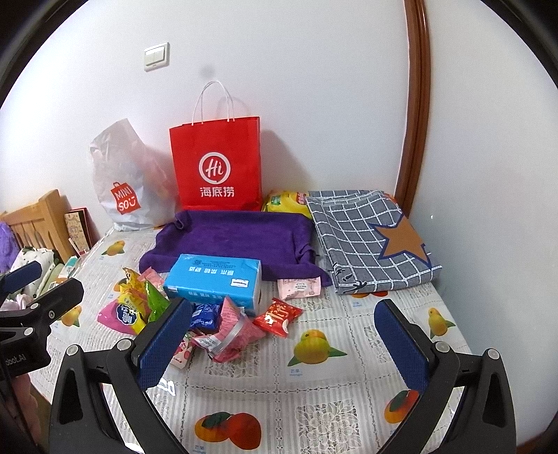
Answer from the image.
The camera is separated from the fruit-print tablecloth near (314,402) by 214mm.
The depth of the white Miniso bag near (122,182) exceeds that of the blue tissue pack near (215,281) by 118mm.
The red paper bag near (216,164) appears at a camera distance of 491mm.
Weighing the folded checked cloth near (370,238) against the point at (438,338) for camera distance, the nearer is the point at (438,338).
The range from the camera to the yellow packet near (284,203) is 581mm.
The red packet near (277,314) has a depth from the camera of 309mm.
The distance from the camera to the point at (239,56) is 430mm.
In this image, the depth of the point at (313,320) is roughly 328mm.
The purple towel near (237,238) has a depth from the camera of 512mm.
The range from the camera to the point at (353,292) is 359mm.
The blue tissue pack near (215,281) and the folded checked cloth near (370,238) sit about 363mm from each other.
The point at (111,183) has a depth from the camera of 435mm.
